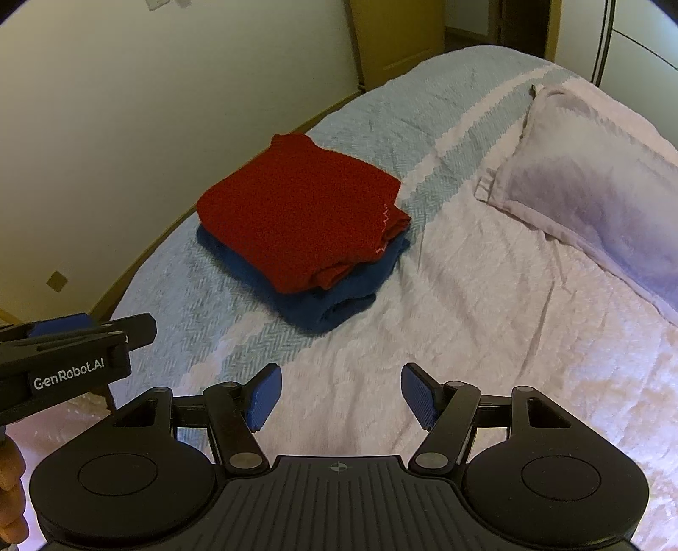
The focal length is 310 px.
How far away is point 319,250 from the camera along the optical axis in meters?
0.352

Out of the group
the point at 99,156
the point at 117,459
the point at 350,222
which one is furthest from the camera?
the point at 99,156

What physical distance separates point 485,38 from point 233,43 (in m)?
2.564

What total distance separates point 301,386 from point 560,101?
786 mm

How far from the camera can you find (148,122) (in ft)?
3.248

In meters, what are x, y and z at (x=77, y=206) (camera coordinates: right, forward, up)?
(-1.047, 0.962, 0.353)

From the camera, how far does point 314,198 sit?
0.389 meters

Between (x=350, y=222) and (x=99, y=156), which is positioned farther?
(x=99, y=156)

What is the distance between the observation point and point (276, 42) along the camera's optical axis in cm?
110.1

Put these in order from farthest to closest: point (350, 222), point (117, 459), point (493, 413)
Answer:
point (350, 222)
point (493, 413)
point (117, 459)

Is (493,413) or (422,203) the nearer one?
(493,413)

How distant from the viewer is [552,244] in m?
0.433

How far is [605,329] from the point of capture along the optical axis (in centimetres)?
35.3

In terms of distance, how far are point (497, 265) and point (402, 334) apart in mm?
187

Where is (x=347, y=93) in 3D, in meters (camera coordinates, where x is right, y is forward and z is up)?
(0.085, 1.567, 1.132)

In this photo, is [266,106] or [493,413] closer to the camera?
[493,413]

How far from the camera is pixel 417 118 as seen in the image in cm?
58.6

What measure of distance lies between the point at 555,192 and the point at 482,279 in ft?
0.674

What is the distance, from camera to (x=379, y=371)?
389mm

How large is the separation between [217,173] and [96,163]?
60.4 centimetres

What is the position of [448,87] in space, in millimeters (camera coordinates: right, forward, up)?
(273, 604, 482)

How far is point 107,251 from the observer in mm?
1206

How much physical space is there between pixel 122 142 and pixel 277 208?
1074 mm
